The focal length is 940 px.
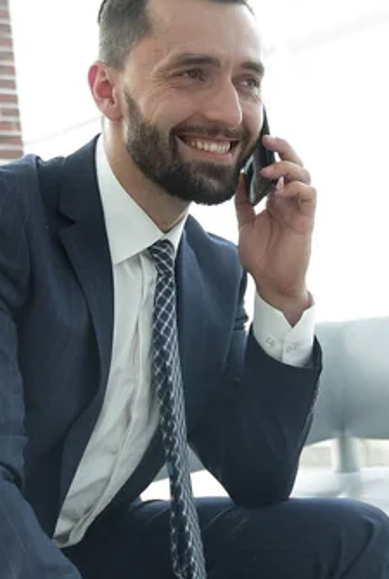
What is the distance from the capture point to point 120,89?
1540mm

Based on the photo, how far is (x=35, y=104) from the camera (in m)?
8.11

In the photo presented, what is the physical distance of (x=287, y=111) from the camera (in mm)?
5696

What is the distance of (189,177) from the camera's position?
57.4 inches

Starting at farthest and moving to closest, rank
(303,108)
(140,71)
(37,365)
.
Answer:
(303,108), (140,71), (37,365)

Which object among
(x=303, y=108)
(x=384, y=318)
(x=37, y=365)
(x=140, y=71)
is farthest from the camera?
(x=303, y=108)

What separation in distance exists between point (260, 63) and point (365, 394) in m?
1.44

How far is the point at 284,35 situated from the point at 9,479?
5031mm

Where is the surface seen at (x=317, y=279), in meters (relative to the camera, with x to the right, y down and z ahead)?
(0.72, -0.06, 5.52)

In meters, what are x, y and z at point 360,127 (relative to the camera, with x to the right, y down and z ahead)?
(0.91, -0.89, 5.25)

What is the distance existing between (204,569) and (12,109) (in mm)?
3418

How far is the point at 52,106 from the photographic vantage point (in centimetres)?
797

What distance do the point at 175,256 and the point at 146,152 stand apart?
0.17m

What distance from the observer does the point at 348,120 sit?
17.5ft

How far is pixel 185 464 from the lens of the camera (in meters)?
1.33

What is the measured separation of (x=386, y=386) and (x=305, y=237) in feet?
4.06

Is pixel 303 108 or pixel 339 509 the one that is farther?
pixel 303 108

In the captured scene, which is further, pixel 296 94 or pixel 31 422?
pixel 296 94

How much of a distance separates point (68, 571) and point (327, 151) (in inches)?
188

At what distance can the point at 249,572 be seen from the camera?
1447 mm

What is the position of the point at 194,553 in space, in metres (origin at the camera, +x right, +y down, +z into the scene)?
(0.00, 0.38, 1.31)

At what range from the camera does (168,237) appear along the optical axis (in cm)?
146

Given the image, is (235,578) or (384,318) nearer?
(235,578)
